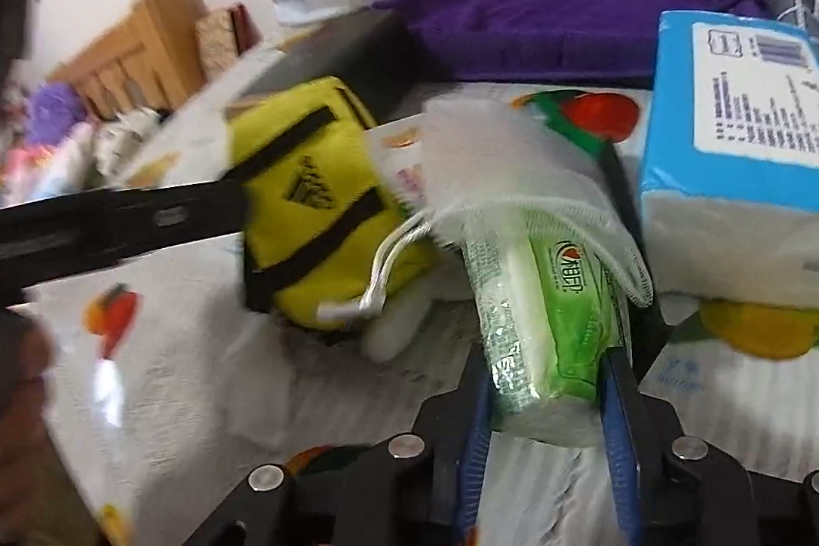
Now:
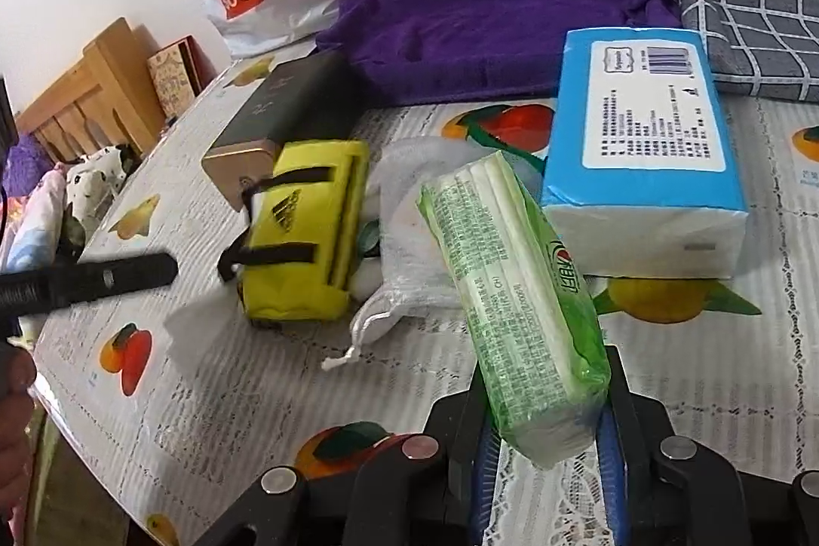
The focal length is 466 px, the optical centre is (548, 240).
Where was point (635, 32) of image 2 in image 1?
[739, 20]
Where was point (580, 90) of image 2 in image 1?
[683, 67]
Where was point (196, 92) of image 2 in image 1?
[239, 57]
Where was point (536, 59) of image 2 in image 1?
[620, 42]
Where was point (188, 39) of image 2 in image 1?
[240, 8]
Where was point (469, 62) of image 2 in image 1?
[544, 36]
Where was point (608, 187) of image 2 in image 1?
[726, 177]
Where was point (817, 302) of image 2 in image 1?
out of view
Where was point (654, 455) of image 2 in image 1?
on the gripper
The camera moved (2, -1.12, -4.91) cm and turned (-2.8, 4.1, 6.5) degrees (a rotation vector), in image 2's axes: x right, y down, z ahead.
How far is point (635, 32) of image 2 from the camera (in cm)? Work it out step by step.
Same point in image 1: (739, 20)
Lens distortion: too large to triangulate
Estimated depth ≈ 26.9 cm
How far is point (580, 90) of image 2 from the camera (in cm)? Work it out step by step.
Same point in image 1: (683, 67)
Lens distortion: too large to triangulate
Estimated depth ≈ 23.9 cm
